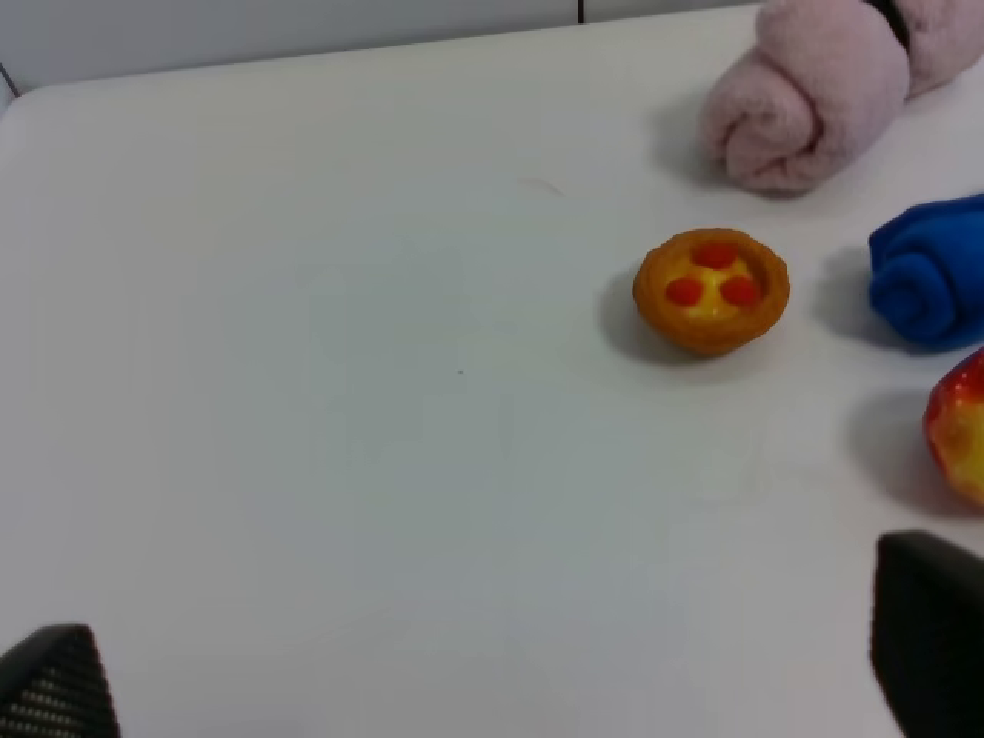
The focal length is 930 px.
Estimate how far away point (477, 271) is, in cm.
52.3
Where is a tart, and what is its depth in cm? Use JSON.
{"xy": [711, 289], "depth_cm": 45.5}
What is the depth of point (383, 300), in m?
0.514
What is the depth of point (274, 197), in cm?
57.7
